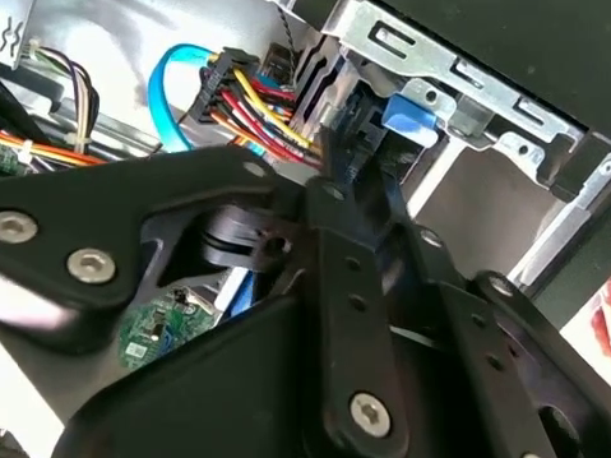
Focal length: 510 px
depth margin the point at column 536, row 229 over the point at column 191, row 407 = 0.101 m
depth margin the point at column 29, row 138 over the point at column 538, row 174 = 0.047 m
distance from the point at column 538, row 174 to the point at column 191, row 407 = 0.137 m
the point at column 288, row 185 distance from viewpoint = 0.114 m
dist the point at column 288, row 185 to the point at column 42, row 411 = 0.067 m
